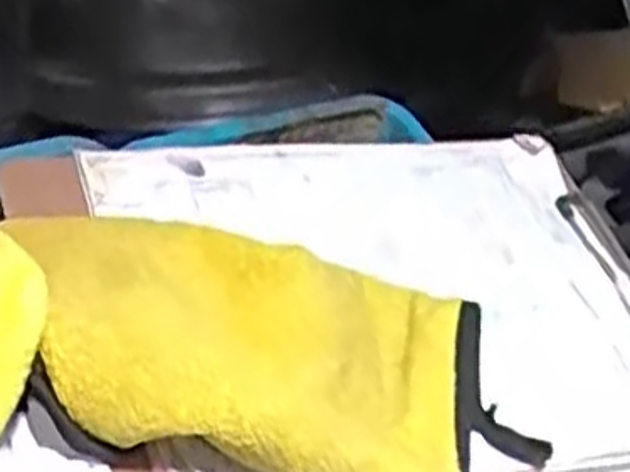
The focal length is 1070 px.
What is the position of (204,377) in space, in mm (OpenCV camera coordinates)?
(-44, 56, 424)

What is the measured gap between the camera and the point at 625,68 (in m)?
1.235

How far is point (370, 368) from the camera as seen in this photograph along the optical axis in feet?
1.639

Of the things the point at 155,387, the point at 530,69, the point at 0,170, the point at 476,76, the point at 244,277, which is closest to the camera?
the point at 155,387

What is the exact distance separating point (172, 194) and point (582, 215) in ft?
0.852

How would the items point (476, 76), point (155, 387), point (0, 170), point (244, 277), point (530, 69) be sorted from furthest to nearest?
point (476, 76), point (530, 69), point (0, 170), point (244, 277), point (155, 387)

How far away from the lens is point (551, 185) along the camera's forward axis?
0.675m

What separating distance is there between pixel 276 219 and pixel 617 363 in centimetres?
20.1

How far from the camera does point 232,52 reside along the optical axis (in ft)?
4.361

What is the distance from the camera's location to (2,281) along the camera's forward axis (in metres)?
0.417

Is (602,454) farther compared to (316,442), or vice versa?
(602,454)

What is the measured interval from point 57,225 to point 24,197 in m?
0.070

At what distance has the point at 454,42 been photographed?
158.0cm

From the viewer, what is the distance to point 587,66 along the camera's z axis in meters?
1.246

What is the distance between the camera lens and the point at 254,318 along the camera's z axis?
0.460m

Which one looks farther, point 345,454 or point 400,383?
point 400,383

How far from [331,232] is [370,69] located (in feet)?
3.122

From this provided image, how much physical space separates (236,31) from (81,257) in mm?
904

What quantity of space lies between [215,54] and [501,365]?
84.3 centimetres

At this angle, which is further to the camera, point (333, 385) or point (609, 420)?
point (609, 420)

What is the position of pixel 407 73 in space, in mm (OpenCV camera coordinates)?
(132, -234, 1573)

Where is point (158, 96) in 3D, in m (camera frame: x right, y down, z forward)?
(-0.187, -0.167, 1.283)

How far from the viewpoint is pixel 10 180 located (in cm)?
54.1
